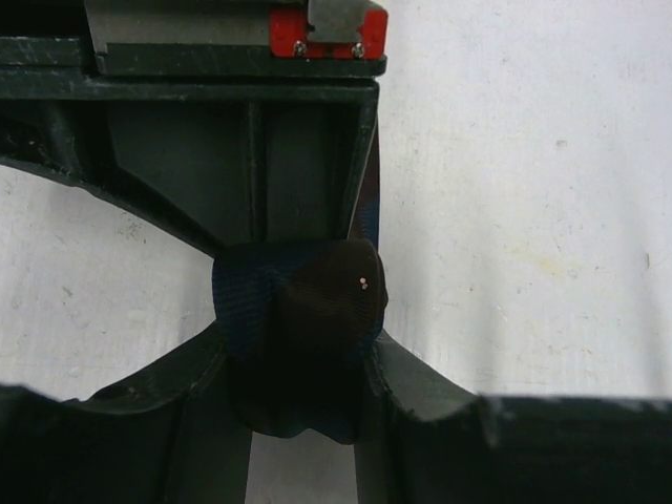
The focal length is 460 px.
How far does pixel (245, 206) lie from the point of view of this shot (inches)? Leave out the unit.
4.3
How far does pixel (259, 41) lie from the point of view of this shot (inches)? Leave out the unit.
2.9
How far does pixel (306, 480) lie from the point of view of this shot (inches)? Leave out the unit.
5.6
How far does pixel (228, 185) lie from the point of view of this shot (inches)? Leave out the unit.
4.1
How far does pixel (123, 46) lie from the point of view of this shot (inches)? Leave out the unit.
2.8
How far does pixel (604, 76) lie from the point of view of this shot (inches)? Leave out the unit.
8.0
